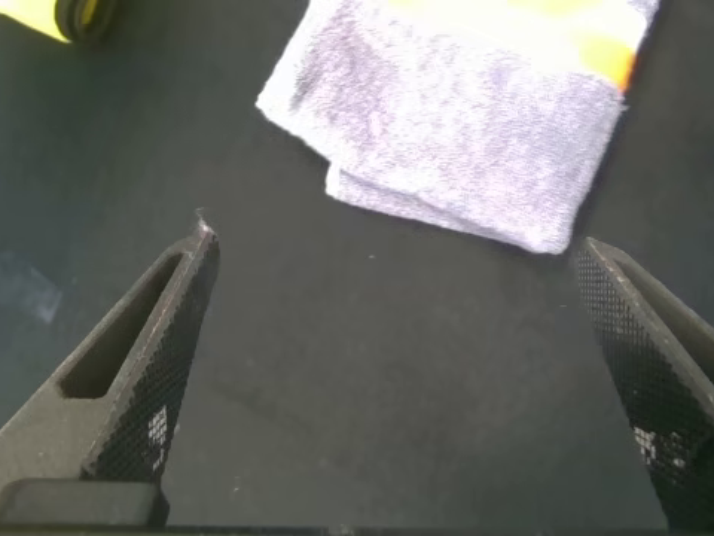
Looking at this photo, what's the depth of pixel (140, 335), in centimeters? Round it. 9 centimeters.
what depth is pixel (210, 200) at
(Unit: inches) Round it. Roughly 12 inches from the viewpoint.
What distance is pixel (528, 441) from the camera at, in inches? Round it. The camera is 11 inches from pixel (528, 441).
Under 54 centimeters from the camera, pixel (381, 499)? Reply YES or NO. YES.
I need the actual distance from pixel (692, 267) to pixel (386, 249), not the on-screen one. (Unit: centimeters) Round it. Roughly 18 centimeters in a straight line.
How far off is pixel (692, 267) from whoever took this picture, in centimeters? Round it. The camera is 27 centimeters from pixel (692, 267).
